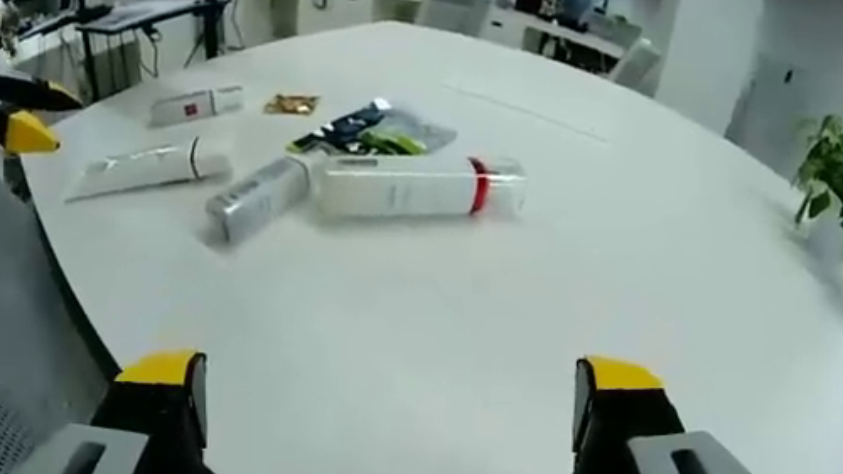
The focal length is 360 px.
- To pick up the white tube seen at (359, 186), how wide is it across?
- 4.4 cm
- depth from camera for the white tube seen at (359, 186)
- 25.9 cm
